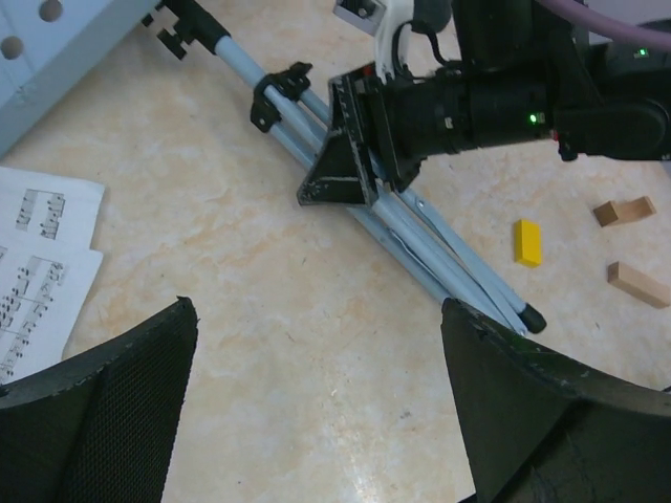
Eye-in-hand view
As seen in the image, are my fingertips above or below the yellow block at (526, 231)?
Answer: below
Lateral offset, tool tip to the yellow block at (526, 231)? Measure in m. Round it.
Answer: right: 0.23 meters
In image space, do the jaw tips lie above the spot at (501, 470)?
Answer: yes
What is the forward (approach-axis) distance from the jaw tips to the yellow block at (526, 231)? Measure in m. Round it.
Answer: roughly 0.26 meters
